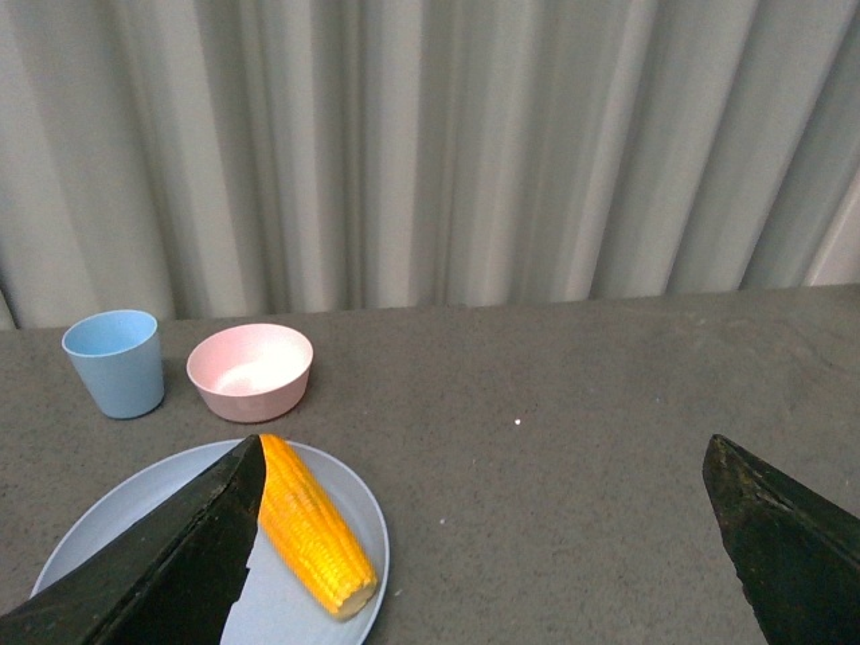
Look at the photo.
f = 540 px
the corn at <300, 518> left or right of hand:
Left
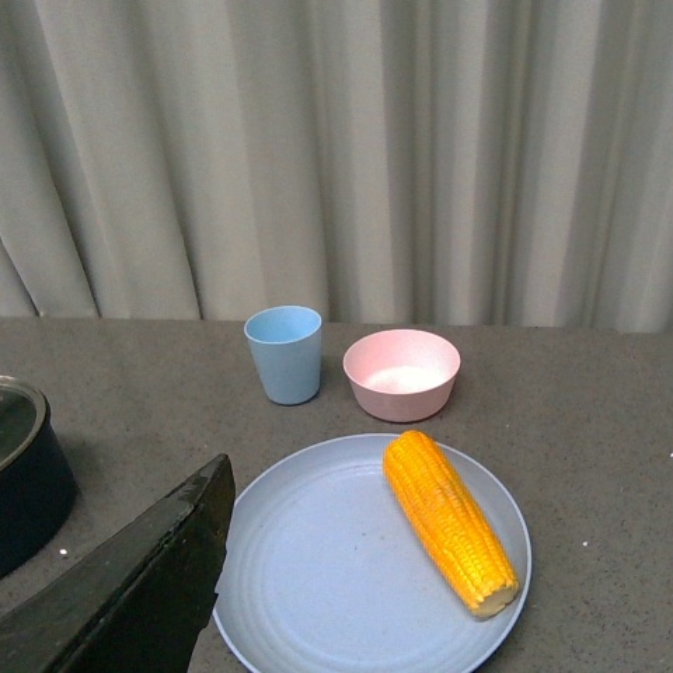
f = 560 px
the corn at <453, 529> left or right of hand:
Right
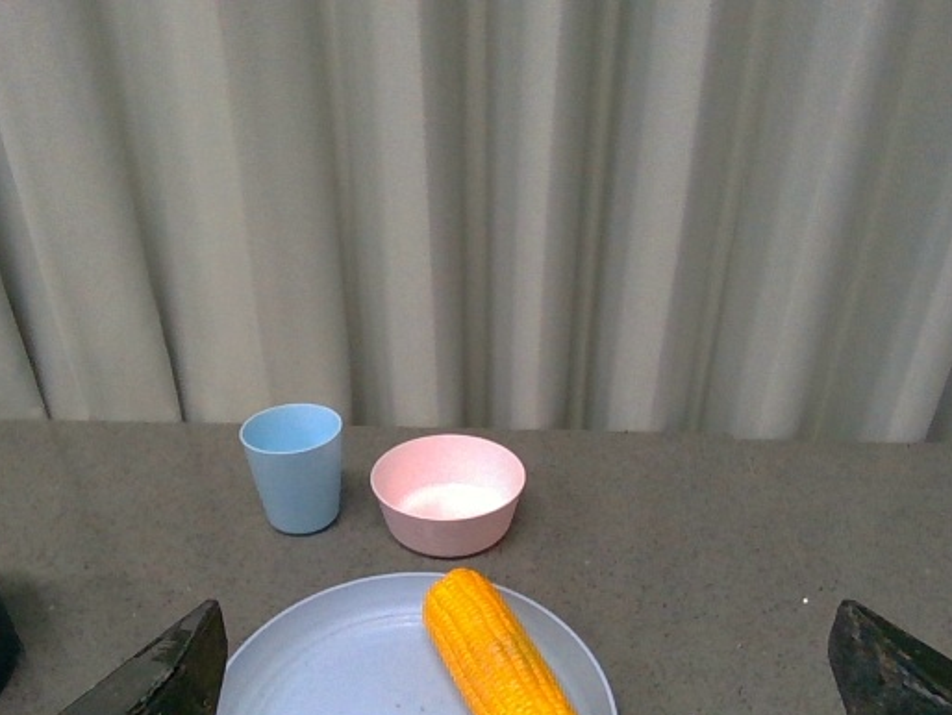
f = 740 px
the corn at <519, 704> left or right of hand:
Right
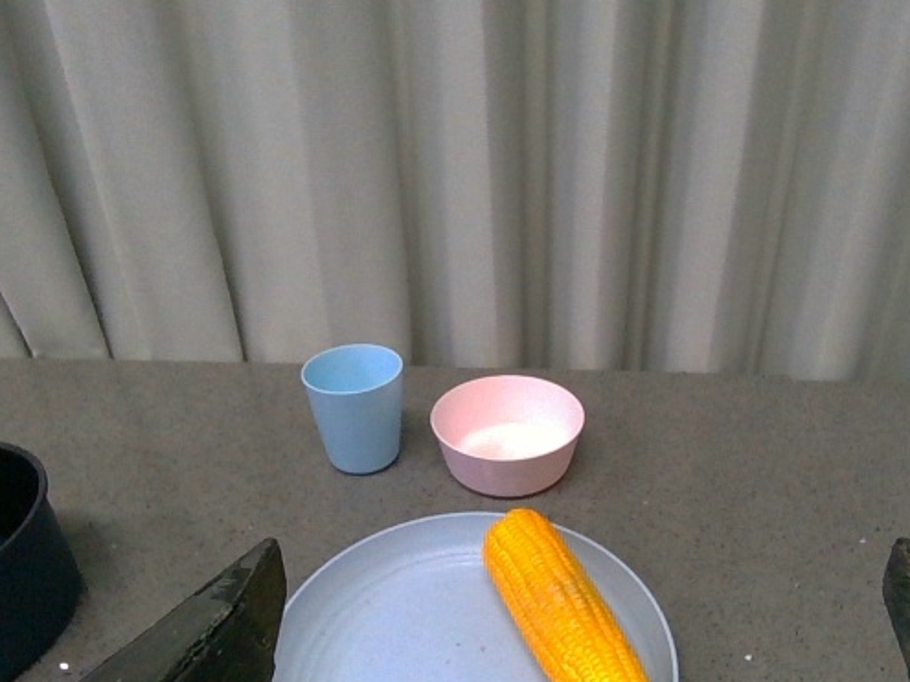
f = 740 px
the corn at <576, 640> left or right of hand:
Right
